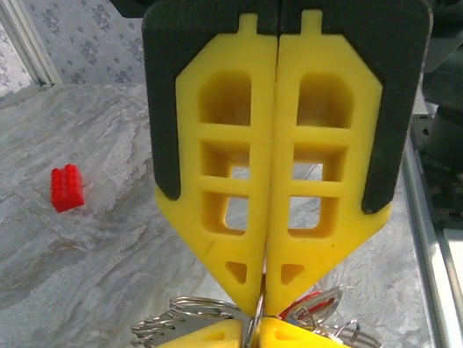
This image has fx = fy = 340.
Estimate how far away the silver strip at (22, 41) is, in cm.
68.0
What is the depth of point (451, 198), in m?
0.34
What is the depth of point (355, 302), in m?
0.28
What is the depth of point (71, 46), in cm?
72.5
